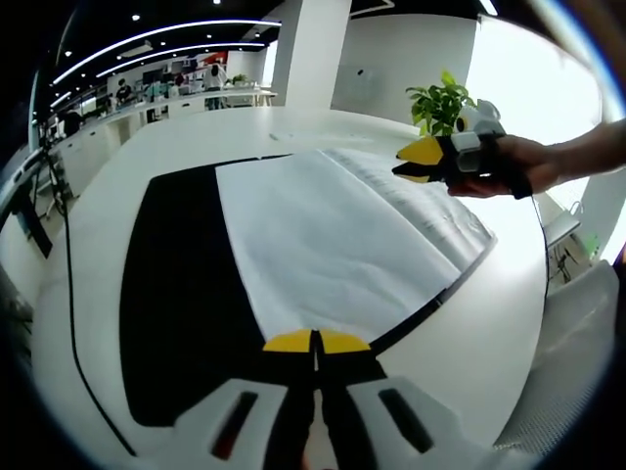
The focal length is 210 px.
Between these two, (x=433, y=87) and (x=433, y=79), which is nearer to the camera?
(x=433, y=87)

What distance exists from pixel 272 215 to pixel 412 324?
165 mm

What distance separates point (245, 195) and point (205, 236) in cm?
7.6

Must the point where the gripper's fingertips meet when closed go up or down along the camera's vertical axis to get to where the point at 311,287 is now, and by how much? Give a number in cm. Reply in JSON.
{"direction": "up", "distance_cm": 2.0}

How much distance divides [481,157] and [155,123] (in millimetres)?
1026

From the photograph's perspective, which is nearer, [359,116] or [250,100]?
[359,116]

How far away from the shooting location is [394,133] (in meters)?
0.753

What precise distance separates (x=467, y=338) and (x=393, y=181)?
9.87 inches

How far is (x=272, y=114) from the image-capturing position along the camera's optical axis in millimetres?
676

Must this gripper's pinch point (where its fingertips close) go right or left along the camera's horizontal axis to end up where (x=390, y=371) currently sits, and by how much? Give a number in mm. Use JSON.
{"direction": "right", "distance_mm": 46}

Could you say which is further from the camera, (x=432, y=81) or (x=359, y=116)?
(x=432, y=81)

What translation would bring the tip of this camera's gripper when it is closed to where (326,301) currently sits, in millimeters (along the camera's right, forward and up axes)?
(4, 28, 11)

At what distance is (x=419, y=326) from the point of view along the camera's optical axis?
13.7 centimetres

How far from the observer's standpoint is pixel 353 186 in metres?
0.269

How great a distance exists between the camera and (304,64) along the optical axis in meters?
2.013

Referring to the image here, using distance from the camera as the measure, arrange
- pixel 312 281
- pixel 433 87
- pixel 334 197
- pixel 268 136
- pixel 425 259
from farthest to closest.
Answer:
pixel 433 87
pixel 268 136
pixel 334 197
pixel 425 259
pixel 312 281

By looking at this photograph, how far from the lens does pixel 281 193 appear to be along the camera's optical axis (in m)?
0.241

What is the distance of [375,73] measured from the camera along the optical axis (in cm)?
231.6

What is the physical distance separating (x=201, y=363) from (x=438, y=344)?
17.0cm

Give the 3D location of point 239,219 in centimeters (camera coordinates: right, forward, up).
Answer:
(-7.7, 19.7, 1.5)

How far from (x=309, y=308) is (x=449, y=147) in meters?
0.206

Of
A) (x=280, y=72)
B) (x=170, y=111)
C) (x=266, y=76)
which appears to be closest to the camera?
(x=170, y=111)

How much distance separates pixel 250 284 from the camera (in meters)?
0.145

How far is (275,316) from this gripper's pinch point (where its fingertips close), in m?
0.034

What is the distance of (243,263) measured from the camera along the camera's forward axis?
6.21 inches

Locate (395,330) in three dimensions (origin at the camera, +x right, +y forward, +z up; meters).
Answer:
(0.059, 0.132, -0.070)

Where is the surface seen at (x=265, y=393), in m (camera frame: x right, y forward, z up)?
(-0.017, 0.053, -0.053)
